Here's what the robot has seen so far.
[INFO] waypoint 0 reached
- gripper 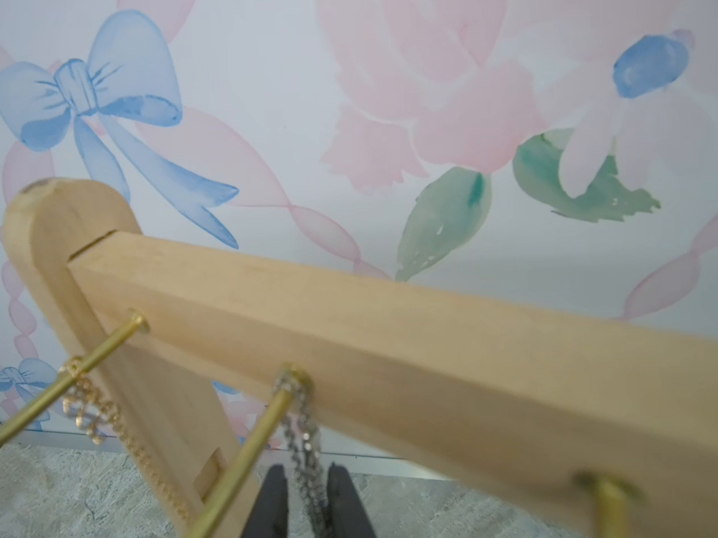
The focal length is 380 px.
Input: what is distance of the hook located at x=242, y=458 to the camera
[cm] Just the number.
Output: 5.4
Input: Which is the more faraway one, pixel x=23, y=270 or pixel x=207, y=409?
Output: pixel x=207, y=409
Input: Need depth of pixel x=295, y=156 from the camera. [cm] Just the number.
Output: 24.5
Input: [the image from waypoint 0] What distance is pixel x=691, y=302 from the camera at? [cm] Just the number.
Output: 28.6
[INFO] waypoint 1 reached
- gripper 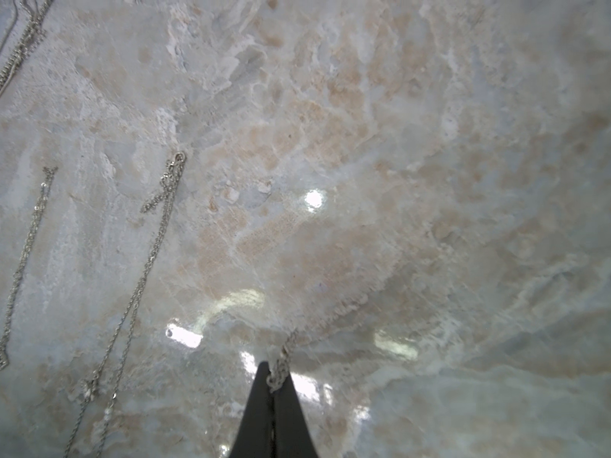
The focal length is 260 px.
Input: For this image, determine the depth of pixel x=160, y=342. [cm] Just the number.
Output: 12.9
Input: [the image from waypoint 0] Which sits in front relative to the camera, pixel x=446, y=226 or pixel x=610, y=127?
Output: pixel x=610, y=127
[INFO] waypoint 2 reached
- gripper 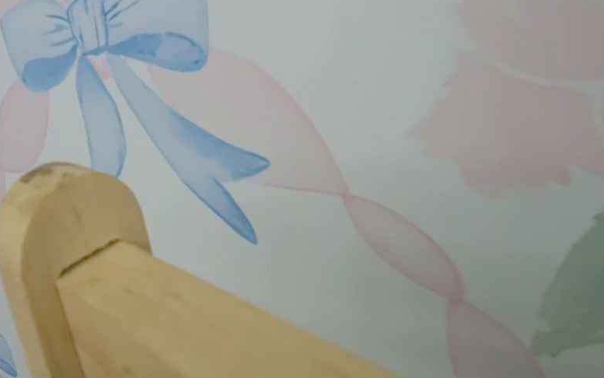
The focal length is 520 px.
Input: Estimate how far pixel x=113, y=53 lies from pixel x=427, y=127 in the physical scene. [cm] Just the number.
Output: 15.5
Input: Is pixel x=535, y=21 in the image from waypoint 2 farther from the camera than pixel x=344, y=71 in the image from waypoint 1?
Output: Yes.
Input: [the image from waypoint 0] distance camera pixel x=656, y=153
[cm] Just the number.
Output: 23.2
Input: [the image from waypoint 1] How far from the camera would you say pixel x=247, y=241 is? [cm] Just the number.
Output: 12.7
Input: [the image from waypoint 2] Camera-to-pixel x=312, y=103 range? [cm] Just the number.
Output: 24.8
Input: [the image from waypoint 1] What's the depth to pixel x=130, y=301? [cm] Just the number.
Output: 13.0
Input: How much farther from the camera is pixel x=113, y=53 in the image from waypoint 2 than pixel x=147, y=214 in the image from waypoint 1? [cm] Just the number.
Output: 13.5
